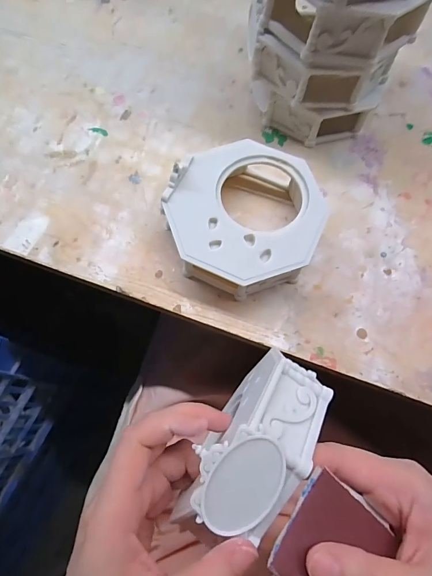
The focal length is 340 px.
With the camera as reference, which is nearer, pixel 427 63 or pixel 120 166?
pixel 120 166

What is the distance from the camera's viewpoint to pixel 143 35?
361 mm

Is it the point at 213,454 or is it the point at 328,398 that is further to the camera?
the point at 328,398

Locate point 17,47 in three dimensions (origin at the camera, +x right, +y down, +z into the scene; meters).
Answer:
(-0.205, -0.249, 0.351)

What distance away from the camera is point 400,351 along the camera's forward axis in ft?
0.832

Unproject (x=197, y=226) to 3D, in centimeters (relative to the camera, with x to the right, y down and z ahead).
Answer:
(-1.3, -4.4, 24.5)

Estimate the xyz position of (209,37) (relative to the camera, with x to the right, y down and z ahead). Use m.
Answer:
(-0.007, -0.270, 0.365)

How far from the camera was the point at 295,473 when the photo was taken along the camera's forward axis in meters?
0.163

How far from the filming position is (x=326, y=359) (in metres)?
0.250

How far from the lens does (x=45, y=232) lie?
0.282 m

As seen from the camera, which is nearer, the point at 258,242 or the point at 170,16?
the point at 258,242

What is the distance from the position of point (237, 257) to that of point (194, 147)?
5.38 inches

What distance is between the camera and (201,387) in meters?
0.353

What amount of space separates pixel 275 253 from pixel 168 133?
168 millimetres

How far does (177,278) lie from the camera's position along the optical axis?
26.9cm

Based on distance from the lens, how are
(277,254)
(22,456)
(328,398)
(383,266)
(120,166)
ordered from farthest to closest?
(22,456), (120,166), (383,266), (277,254), (328,398)

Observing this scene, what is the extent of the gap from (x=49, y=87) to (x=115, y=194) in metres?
0.145

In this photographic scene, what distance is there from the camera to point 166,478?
0.196 meters

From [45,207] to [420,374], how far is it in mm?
327

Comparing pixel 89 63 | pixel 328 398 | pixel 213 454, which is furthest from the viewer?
pixel 89 63

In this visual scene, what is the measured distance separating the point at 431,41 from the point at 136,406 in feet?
1.661

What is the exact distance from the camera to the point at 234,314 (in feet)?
0.850

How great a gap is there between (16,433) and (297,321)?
0.505 m
